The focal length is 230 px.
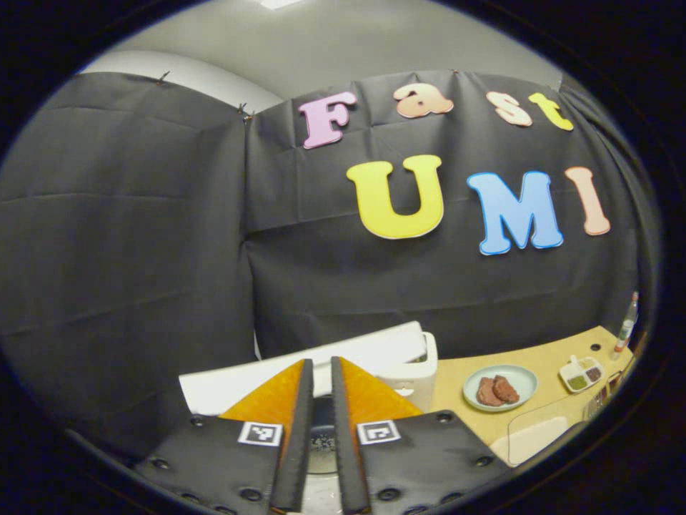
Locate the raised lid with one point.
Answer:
(252, 378)

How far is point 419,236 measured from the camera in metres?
0.72

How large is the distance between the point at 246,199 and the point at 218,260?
366 mm

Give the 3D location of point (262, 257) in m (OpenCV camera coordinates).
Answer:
(-0.340, 0.001, 0.924)

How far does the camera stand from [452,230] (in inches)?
26.91

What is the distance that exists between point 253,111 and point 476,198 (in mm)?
1353

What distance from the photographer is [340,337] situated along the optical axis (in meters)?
0.82

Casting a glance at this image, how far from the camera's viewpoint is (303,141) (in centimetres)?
88.0

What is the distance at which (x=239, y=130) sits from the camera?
97.5cm

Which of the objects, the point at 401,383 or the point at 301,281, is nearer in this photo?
the point at 401,383

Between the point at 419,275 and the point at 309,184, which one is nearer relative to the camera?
the point at 419,275

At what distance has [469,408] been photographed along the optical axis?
0.36 m

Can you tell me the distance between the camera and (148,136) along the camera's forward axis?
0.52 meters

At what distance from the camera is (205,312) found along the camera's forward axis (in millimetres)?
727

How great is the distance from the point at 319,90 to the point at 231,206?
2.687 ft

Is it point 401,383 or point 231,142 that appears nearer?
point 401,383

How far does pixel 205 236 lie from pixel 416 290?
820mm

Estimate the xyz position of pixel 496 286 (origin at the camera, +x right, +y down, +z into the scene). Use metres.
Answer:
(0.513, 0.103, 0.623)

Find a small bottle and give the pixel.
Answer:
(627, 325)
